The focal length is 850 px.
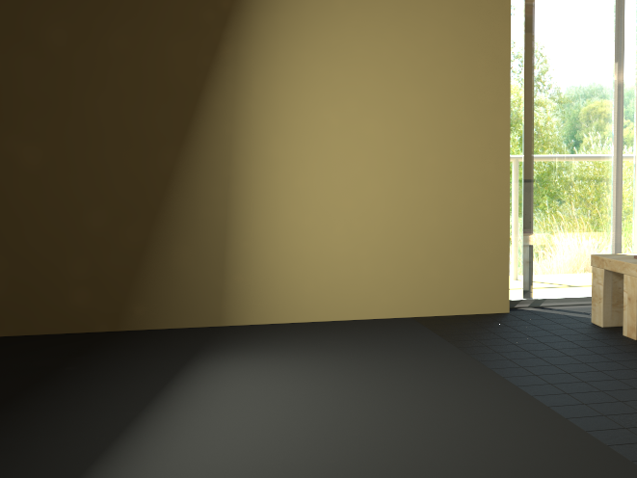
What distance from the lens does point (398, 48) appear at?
5.03 metres

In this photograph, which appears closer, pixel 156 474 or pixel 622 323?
pixel 156 474

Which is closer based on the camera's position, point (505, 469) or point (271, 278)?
point (505, 469)

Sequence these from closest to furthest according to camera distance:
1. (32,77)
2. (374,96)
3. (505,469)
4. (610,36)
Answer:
(505,469) → (32,77) → (374,96) → (610,36)

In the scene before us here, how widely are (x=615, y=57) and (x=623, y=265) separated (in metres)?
1.63

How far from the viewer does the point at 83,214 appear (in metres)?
4.82

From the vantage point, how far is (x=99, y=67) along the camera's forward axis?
4.77 metres

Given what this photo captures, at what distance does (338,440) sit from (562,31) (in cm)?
350

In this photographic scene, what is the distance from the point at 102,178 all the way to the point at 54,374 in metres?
1.30

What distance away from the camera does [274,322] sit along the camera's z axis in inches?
199

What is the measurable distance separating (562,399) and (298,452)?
116 cm

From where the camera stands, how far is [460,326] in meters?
4.88

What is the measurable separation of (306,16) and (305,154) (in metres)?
0.79

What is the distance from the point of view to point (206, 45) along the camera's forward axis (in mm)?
4847

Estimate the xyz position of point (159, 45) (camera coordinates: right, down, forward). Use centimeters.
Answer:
(-88, -108, 481)

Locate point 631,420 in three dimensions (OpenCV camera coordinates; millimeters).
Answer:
(1136, 659, 3054)

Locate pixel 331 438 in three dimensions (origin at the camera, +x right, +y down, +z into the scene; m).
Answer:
(0.05, 0.68, 2.94)

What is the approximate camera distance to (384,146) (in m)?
5.06

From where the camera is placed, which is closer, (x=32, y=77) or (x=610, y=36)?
(x=32, y=77)

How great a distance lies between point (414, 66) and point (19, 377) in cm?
276

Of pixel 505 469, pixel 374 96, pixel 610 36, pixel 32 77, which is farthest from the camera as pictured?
pixel 610 36

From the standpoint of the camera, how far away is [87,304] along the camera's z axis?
4866 mm

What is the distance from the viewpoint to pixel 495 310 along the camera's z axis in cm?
527
